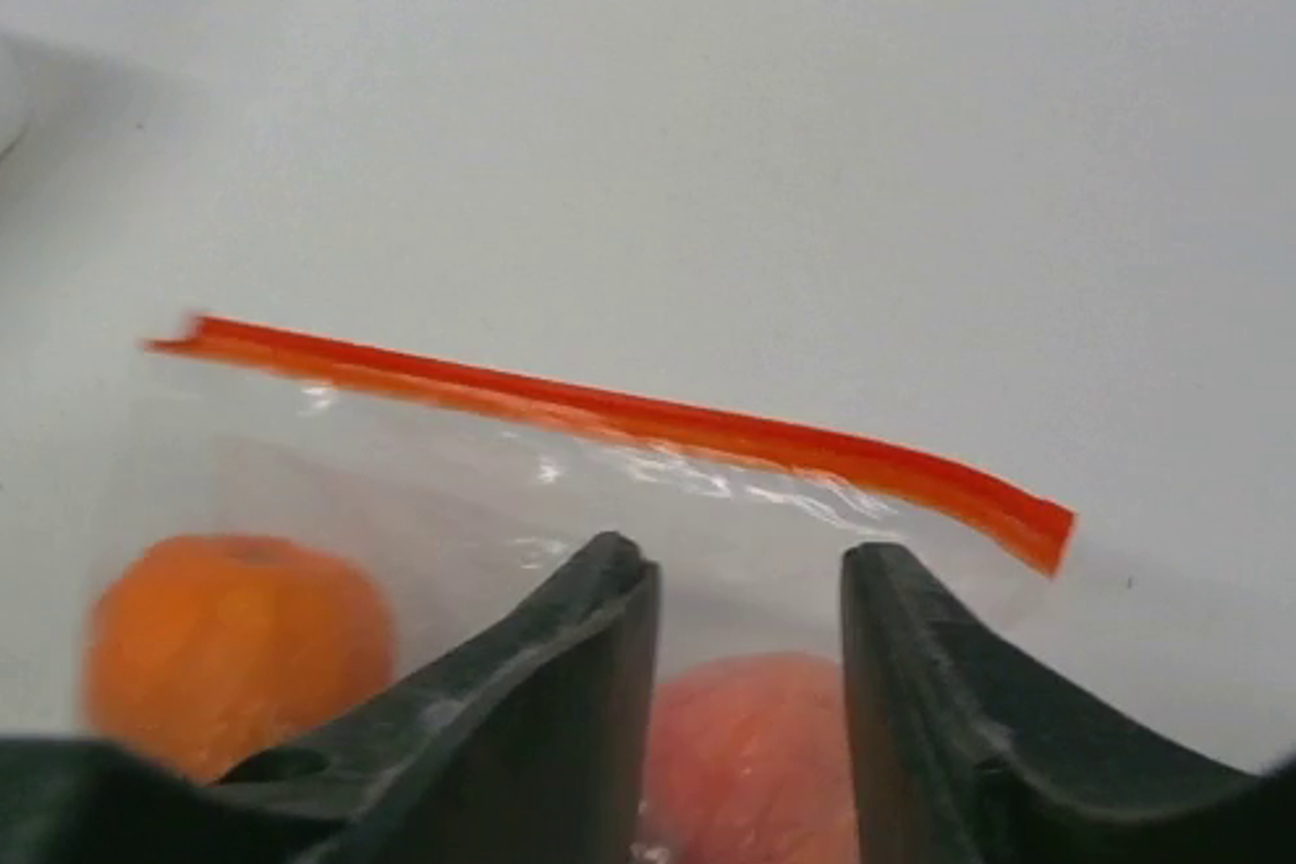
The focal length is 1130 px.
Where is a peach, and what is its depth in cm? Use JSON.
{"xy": [750, 786], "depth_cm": 31.9}
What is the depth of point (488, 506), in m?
0.380
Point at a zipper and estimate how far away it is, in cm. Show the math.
Location: (632, 420)
Edges: (198, 316), (1071, 535)
Size in pixels = sqrt((1071 - 198)**2 + (535 - 316)**2) = 900 px
Physical size ~ 33.1 cm
Distance from the camera = focal length * physical size / size in pixels = 1130 * 33.1 / 900 = 41.6 cm
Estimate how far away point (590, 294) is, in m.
0.422
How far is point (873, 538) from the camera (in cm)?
36.3
